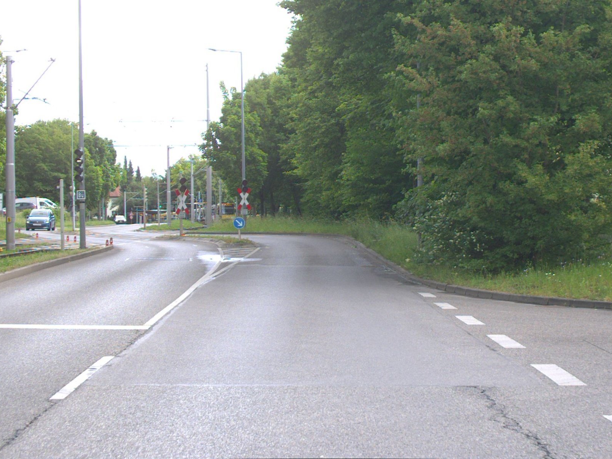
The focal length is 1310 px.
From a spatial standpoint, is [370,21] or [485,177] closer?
[485,177]

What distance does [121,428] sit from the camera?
9024 mm

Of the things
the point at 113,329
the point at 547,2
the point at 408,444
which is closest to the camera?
the point at 408,444

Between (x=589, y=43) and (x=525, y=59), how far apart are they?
3.15m

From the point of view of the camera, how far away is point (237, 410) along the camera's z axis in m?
9.91

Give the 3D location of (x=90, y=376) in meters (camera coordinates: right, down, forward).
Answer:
(-1.94, 1.32, 11.83)

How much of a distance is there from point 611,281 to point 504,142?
12.6 ft

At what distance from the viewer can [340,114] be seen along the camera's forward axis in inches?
2364

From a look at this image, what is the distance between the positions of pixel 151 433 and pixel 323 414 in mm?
1413

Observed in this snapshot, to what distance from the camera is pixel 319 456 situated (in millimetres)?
8064

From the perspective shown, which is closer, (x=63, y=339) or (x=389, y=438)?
(x=389, y=438)

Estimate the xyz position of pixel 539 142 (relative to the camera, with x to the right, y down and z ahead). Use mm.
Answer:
(4469, -1663, 25045)

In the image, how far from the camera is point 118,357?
1344cm

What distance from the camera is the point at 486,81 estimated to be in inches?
991

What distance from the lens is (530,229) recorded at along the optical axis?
2548 centimetres

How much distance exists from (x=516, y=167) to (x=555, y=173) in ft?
3.36

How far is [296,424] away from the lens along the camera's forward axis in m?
9.21

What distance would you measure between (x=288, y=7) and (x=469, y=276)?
9201 mm

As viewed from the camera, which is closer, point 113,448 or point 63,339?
point 113,448

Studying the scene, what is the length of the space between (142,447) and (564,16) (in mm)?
19486

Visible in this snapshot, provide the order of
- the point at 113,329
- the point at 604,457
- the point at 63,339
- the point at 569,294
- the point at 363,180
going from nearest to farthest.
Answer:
the point at 604,457, the point at 63,339, the point at 113,329, the point at 569,294, the point at 363,180

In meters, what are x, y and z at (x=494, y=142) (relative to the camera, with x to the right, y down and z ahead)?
(3.77, -1.72, 26.13)

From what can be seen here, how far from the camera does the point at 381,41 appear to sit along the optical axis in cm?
3091
